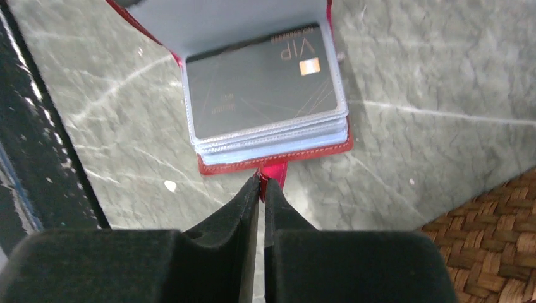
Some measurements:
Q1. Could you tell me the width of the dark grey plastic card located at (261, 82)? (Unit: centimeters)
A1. 5.3cm

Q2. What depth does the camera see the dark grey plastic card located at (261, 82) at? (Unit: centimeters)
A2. 16.2cm

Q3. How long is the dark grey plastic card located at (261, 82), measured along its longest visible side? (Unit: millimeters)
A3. 87mm

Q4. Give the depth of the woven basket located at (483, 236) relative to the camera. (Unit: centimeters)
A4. 15.4cm

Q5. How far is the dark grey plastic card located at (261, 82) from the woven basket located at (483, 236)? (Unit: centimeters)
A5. 15.5cm

